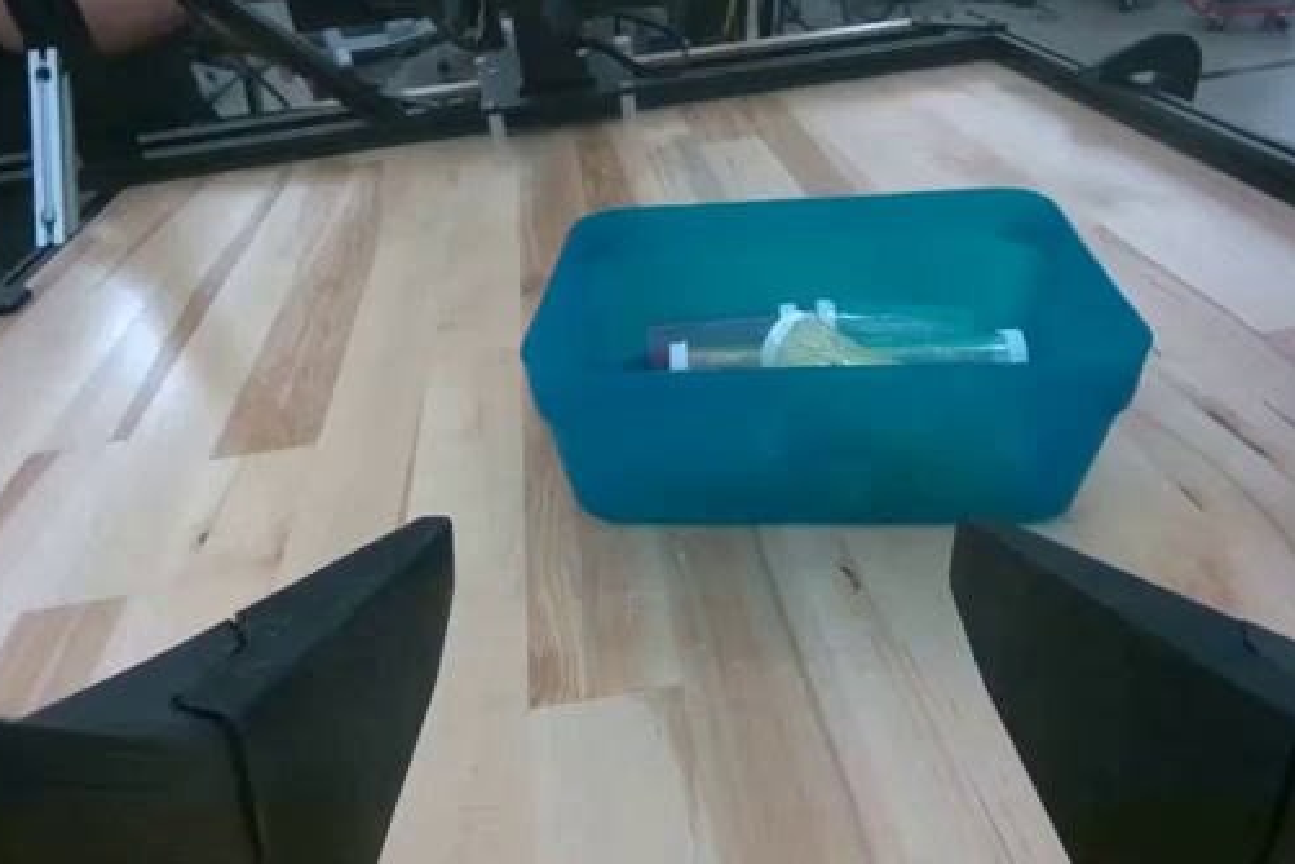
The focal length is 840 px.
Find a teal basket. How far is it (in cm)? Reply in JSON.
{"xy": [960, 441], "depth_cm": 24.9}
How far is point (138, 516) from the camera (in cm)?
32.8
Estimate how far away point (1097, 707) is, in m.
0.078
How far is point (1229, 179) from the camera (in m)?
0.459
